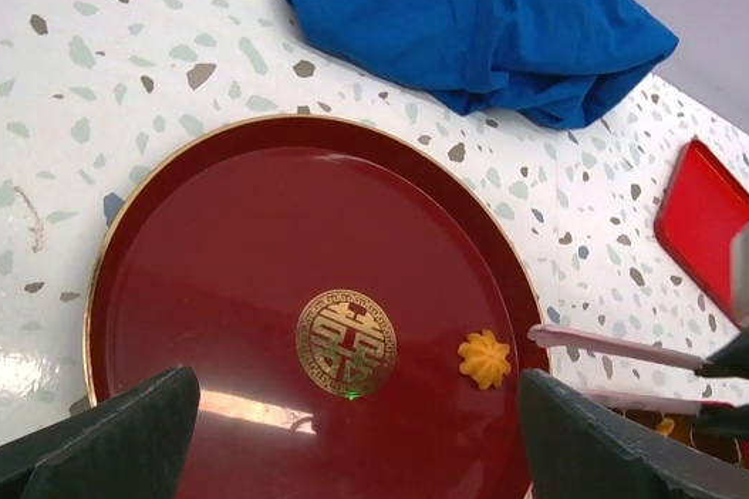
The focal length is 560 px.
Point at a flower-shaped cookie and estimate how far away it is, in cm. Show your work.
Position in the image: (483, 354)
Edge pixels: (464, 342), (503, 375)
Size in the image = √((503 − 464)² + (375 − 342)²) = 51 px
True size ≈ 3.7 cm
Distance = focal length × true size ÷ size in the image = 560 × 3.7 ÷ 51 = 40.6 cm
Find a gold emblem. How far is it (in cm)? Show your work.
Position in the image: (344, 333)
Edge pixels: (346, 290), (346, 395)
Size in the image = 395 − 290 = 105 px
True size ≈ 6.9 cm
Distance = focal length × true size ÷ size in the image = 560 × 6.9 ÷ 105 = 36.8 cm
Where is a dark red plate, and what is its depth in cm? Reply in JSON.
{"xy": [300, 259], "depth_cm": 35.8}
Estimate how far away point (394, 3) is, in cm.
43.4
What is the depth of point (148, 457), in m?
0.115
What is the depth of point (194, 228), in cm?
33.0
